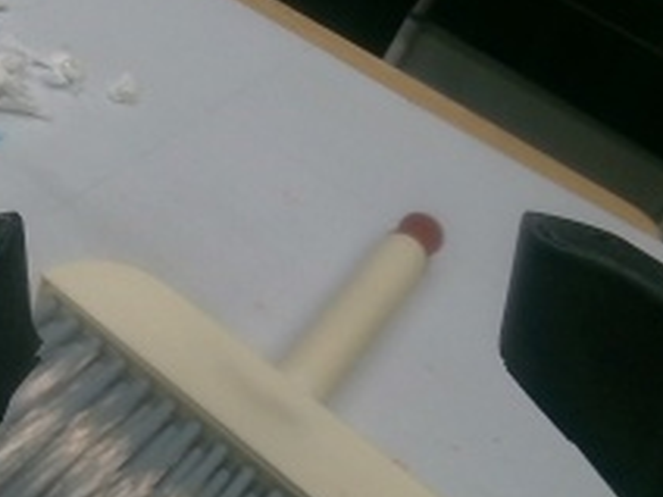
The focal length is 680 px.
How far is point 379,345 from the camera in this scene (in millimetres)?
283

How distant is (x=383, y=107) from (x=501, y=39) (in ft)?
4.168

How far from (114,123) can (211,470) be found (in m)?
0.179

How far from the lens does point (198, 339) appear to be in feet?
0.709

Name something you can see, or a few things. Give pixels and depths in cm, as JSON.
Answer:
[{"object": "red-tipped handle pointing away", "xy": [364, 311], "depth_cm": 29.0}]

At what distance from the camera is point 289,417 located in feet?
0.690

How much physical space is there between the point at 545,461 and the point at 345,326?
0.298 ft

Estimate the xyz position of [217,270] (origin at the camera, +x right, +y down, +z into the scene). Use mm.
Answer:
(-46, 9, 269)

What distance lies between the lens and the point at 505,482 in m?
0.261

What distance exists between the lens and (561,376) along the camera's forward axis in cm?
9.2

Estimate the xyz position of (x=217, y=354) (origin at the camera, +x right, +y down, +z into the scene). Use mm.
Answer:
(-37, 34, 215)

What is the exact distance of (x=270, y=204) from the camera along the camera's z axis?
31.9 cm

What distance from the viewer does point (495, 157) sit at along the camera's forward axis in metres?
0.473

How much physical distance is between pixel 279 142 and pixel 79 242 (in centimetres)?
14.7

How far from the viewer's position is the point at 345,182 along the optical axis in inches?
14.30

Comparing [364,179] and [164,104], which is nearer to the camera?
[164,104]

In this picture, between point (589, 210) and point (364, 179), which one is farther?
point (589, 210)
